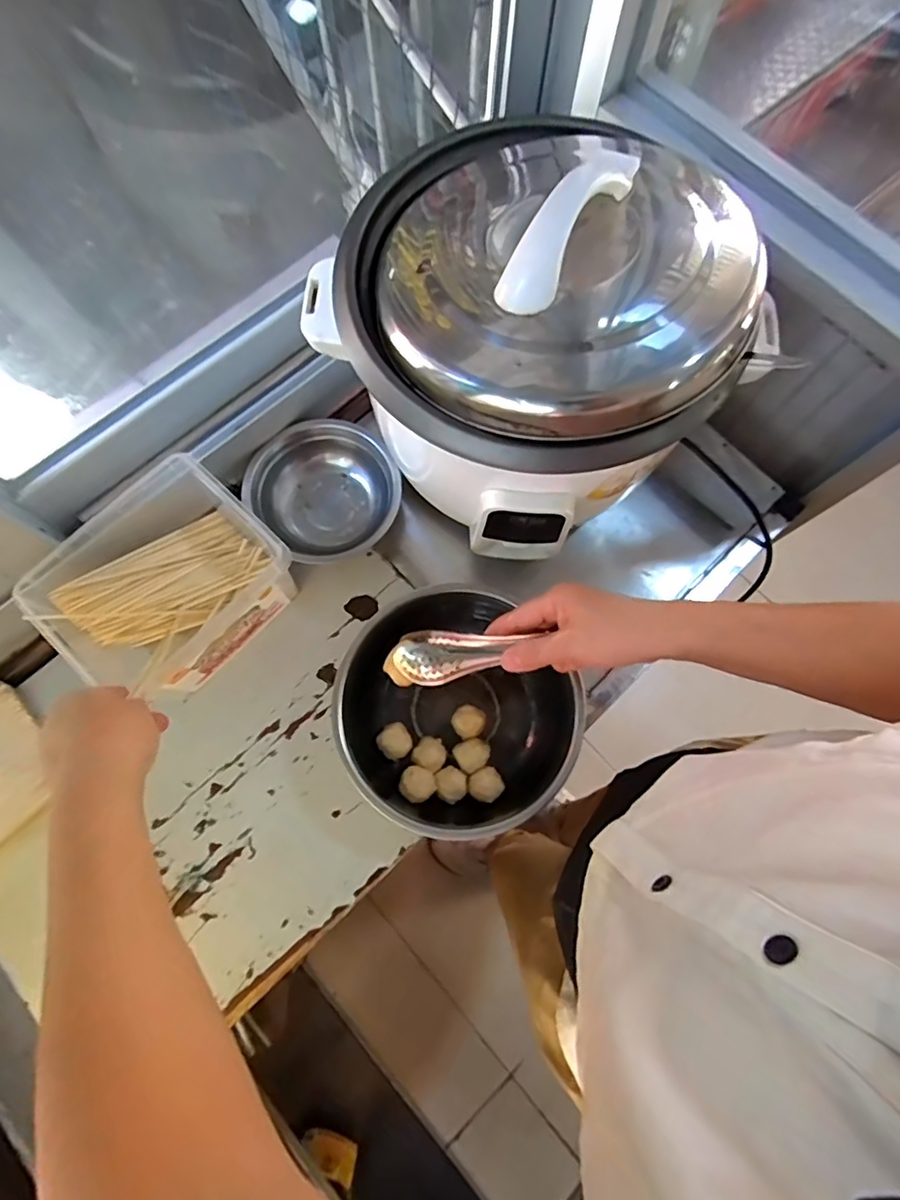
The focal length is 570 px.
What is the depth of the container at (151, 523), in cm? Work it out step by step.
Edges: (71, 669), (246, 508)
True size ≈ 23.3 cm
Size in pixels = √((246 - 71)² + (669 - 508)²) = 238 px
Distance from the camera = focal length × true size / size in pixels = 570 × 23.3 / 238 = 55.8 cm
